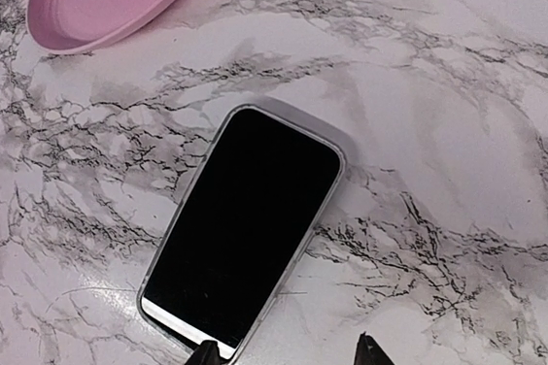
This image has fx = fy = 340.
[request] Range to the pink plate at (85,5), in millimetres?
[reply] 232 mm or so.
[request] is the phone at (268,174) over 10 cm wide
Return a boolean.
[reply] false
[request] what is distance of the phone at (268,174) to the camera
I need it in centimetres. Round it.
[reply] Roughly 18 cm from the viewpoint.
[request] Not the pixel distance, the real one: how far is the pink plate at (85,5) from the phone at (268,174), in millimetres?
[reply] Roughly 234 mm in a straight line.
